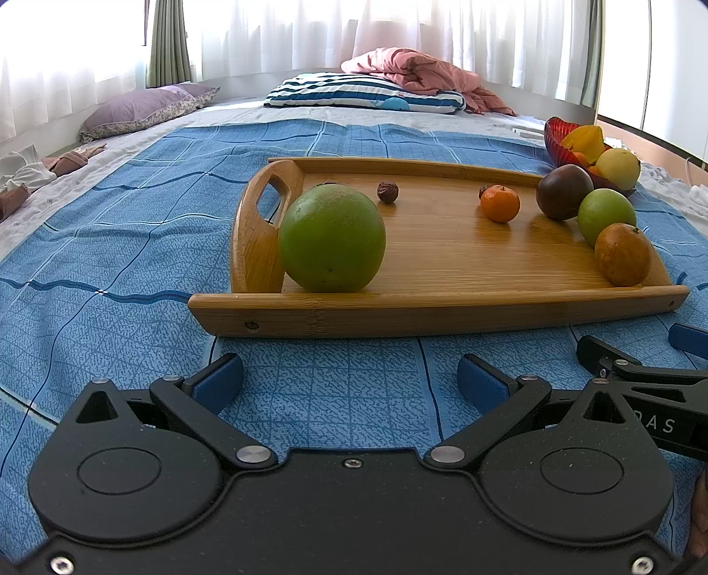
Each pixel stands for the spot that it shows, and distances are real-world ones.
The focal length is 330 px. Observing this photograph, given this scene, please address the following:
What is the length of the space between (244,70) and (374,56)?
2.475 feet

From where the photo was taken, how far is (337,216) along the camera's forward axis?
0.156m

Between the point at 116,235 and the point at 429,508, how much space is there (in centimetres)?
32.5

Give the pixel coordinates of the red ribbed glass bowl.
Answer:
(558, 141)

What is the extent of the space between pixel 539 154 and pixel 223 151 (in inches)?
23.03

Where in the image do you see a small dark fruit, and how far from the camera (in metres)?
(387,192), 0.290 metres

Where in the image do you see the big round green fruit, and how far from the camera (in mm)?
(331,239), 155 mm

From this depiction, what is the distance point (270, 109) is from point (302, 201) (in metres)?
1.019

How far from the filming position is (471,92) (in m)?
1.252

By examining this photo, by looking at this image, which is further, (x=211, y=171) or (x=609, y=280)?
(x=211, y=171)

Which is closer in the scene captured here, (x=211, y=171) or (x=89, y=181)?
(x=211, y=171)

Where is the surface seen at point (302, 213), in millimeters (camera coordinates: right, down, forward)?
(-25, -32, 158)

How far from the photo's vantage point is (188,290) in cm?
18.9

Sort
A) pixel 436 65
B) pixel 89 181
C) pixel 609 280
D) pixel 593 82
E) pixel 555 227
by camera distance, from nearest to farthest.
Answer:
pixel 609 280, pixel 555 227, pixel 89 181, pixel 436 65, pixel 593 82

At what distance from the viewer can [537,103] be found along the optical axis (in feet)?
4.690

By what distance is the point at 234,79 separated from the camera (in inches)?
55.69

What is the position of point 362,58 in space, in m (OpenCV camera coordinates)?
(0.038, -0.884, 1.111)

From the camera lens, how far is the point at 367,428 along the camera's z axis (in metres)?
0.127

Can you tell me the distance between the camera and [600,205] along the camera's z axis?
22.8 centimetres

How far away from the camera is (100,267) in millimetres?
216
